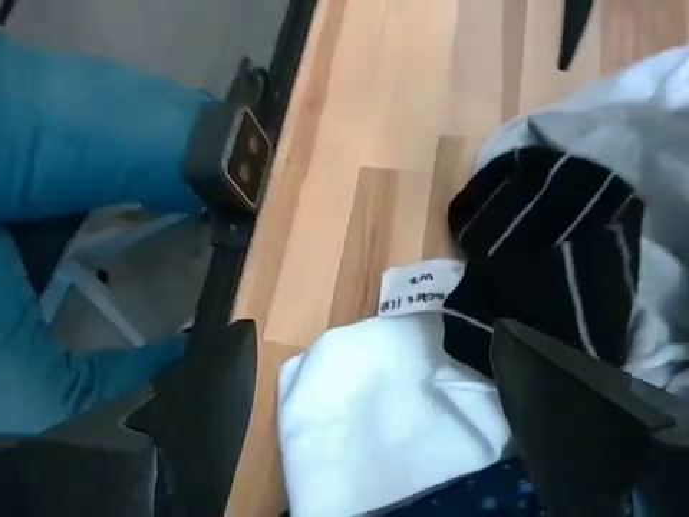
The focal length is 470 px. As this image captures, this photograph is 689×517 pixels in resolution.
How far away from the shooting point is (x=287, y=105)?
0.300 metres

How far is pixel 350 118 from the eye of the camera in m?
0.290

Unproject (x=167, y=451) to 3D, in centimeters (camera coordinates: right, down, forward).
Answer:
(-2.4, 2.6, 6.0)

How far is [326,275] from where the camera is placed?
255 millimetres

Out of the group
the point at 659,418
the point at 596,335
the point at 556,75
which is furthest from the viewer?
the point at 556,75

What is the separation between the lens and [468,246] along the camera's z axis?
0.230 m

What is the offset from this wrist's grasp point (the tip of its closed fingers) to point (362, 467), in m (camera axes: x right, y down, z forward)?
(0.001, 0.066, 0.079)

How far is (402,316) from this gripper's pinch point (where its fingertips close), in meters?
0.119

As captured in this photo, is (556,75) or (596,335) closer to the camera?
(596,335)

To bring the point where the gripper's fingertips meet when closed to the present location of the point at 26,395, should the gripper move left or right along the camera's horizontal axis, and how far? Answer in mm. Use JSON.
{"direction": "left", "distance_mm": 413}

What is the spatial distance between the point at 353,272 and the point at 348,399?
0.073 meters

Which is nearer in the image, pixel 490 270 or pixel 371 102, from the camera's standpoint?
pixel 490 270

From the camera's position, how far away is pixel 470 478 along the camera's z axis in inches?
7.22

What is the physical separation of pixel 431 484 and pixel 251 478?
3.57 inches

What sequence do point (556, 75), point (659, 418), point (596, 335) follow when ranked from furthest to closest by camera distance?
point (556, 75) → point (596, 335) → point (659, 418)

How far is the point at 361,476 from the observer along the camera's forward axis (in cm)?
18.6

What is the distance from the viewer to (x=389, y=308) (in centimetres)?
23.1

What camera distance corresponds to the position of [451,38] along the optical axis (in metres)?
0.301

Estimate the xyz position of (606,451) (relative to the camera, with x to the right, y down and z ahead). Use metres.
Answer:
(0.038, 0.028, 0.068)

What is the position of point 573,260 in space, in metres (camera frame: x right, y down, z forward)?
(0.082, 0.001, 0.169)

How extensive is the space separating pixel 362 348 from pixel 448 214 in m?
0.086

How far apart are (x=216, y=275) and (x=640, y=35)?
0.288 meters

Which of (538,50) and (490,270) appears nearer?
(490,270)

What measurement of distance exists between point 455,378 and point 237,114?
0.166 meters

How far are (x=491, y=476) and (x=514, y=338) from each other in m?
0.116

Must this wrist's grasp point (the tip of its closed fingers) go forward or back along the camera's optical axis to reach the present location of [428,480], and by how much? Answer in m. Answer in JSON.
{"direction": "forward", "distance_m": 0.074}

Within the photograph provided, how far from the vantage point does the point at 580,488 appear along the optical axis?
74 millimetres
